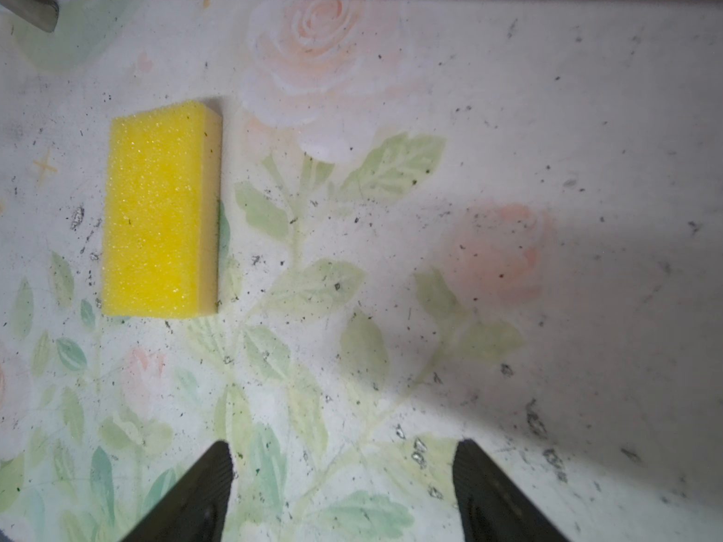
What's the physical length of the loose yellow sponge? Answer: 11.5 cm or so.
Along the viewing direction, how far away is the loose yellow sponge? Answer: Depth: 17.8 cm.
